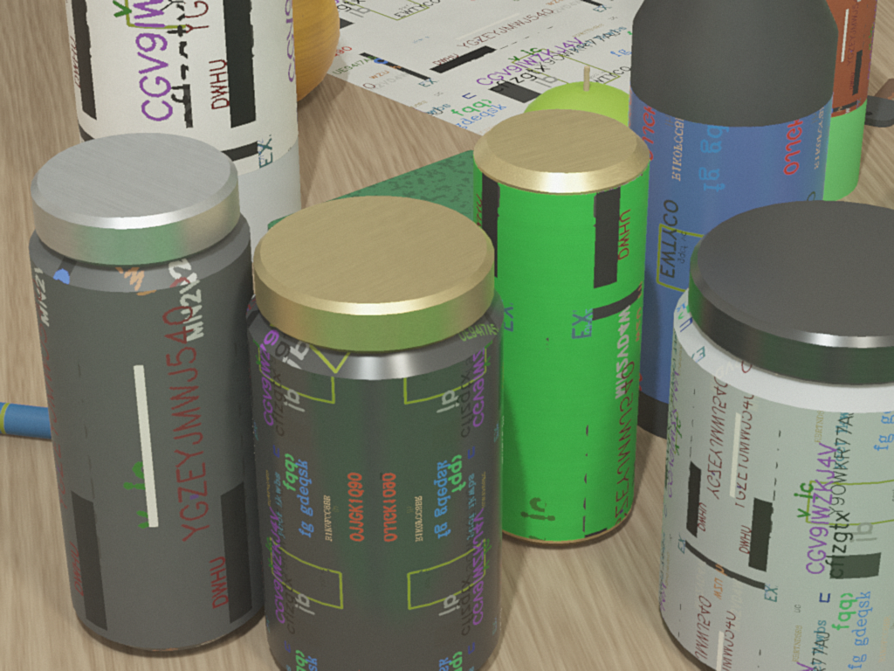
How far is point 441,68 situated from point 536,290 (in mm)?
400

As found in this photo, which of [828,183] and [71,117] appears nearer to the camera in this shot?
[828,183]

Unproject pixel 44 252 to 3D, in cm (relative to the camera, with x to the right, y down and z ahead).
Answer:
(-11.0, -2.3, 57.7)

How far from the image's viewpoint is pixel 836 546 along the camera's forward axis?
57.8 centimetres

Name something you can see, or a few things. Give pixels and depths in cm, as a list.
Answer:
- can [567, 314]: 63.0 cm

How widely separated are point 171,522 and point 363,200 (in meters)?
0.11

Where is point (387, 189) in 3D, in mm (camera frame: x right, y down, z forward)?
(-23, -56, 811)

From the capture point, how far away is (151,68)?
31.18 inches

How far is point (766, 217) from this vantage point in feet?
2.00

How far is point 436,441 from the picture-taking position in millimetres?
565

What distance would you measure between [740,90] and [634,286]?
2.90 inches

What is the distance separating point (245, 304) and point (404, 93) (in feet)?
1.34

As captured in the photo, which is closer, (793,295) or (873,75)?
(793,295)

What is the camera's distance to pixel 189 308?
1.876 ft

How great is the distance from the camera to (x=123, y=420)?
585 millimetres

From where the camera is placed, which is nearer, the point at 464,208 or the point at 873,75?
the point at 464,208

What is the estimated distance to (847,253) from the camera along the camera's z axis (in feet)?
1.93

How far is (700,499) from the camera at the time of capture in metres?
0.59
